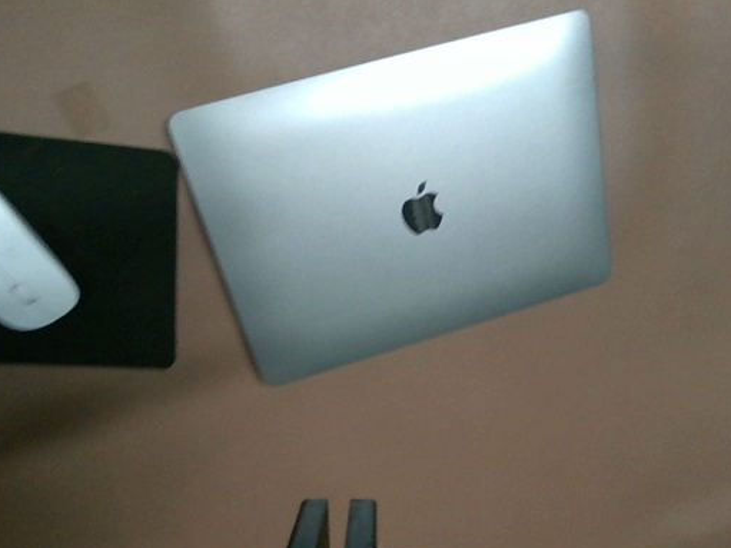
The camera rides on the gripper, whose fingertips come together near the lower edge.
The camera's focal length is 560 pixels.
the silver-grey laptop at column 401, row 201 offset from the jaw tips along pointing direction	10.2 in
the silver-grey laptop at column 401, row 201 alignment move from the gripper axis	right by 1.2 in, then up by 5.1 in
